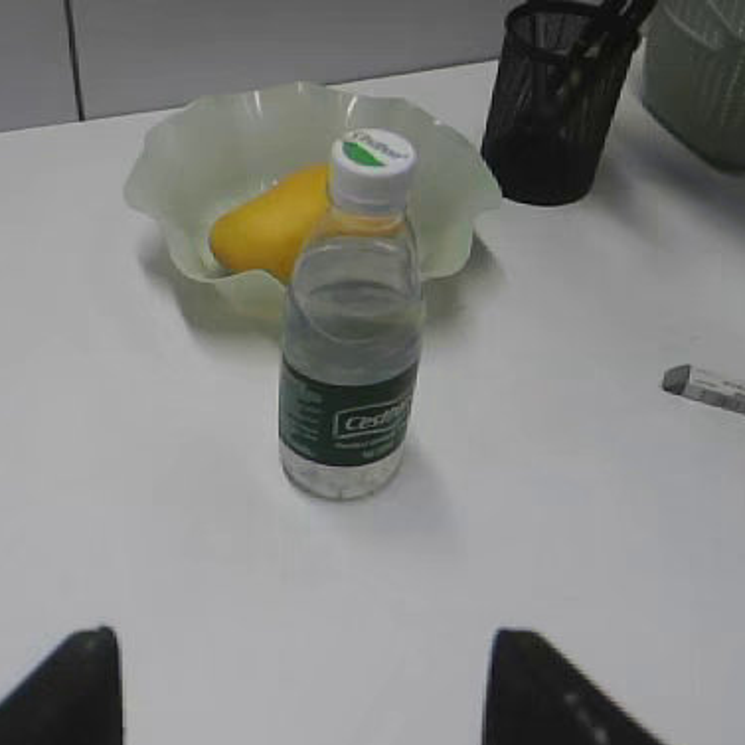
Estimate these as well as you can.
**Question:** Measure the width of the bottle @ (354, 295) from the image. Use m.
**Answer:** Roughly 0.055 metres.

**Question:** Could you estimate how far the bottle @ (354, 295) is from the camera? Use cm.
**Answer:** Roughly 37.7 centimetres.

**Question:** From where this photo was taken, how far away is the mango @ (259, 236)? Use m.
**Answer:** Roughly 0.533 metres.

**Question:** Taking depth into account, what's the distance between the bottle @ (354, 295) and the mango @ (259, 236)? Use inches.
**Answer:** Roughly 6.7 inches.

